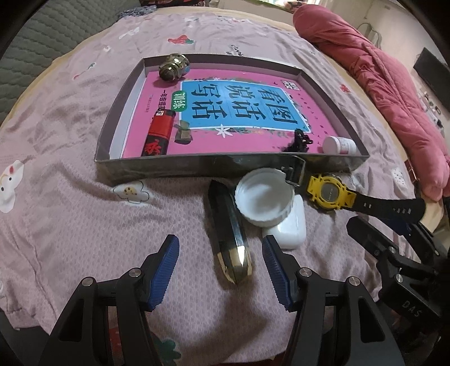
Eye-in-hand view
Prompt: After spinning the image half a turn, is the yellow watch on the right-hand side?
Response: no

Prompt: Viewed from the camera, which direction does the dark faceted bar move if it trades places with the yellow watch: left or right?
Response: right

